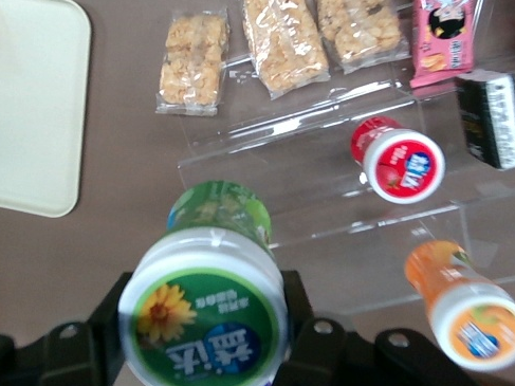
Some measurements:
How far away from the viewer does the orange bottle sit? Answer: About 0.256 m.
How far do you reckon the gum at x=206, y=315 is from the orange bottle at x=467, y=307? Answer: 0.210 m or so.
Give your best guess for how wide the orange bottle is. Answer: Looks like 0.052 m.
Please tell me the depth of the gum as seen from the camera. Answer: It's roughly 0.124 m from the lens.
